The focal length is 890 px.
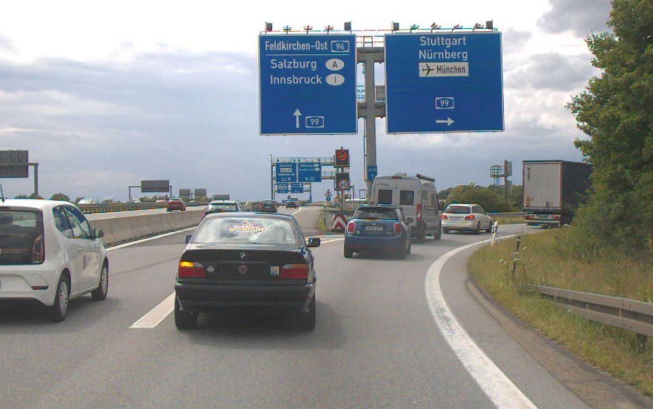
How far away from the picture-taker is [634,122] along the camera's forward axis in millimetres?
22211

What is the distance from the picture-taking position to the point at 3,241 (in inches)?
382

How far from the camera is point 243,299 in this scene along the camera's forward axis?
961cm

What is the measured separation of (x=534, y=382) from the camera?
7.65m

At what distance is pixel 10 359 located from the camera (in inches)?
336

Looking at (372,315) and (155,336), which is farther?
(372,315)

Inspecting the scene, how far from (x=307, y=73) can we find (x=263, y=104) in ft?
10.1

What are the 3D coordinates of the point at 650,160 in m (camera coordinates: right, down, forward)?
(8.45, -1.09, 23.14)

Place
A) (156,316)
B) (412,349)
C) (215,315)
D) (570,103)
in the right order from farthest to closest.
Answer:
1. (570,103)
2. (156,316)
3. (215,315)
4. (412,349)

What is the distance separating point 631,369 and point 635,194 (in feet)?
46.8

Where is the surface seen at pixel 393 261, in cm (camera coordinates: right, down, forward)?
(174, 142, 2300)

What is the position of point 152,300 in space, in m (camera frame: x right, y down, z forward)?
(-2.65, 1.38, 13.46)

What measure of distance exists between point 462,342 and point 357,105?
42.5 metres

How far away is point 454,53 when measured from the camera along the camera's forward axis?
172 ft

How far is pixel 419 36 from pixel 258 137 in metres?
11.1

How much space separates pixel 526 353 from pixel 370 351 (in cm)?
160

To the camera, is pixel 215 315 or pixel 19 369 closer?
pixel 19 369

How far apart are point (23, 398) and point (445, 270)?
14215 mm

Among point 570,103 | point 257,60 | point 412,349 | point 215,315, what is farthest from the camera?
point 257,60

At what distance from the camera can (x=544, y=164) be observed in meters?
54.6

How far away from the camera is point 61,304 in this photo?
35.8 ft

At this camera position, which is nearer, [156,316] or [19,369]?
[19,369]

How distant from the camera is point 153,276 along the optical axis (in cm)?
1774
